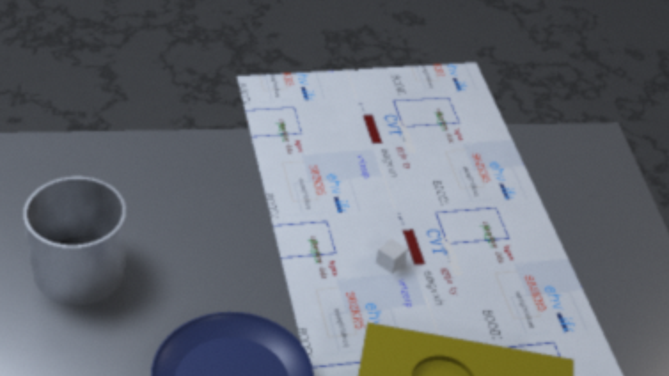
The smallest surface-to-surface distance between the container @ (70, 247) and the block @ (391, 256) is 225 mm.
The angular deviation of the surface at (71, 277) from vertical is 2°.
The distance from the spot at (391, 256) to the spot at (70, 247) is 286 mm.
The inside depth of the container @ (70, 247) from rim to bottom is 70 mm.
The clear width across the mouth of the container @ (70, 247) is 79 mm.
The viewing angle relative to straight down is 47°.
